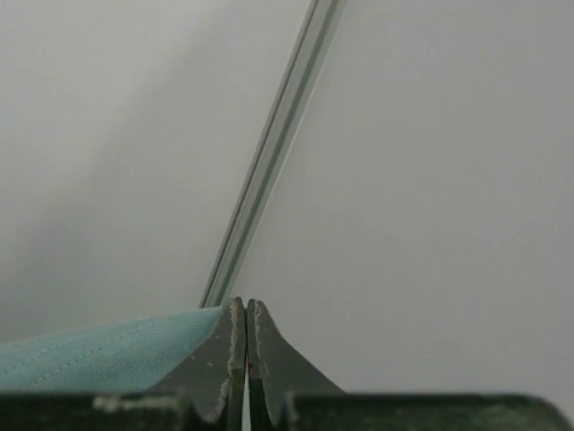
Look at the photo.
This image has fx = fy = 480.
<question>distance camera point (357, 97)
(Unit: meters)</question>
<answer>roughly 0.49 meters</answer>
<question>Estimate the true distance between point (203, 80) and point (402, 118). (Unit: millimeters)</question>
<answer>roughly 245 millimeters</answer>
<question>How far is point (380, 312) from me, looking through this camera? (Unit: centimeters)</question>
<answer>roughly 46 centimeters</answer>
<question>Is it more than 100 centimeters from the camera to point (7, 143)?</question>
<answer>no</answer>
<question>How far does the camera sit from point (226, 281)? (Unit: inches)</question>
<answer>roughly 28 inches</answer>
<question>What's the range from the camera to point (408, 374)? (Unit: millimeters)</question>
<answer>roughly 433 millimeters</answer>
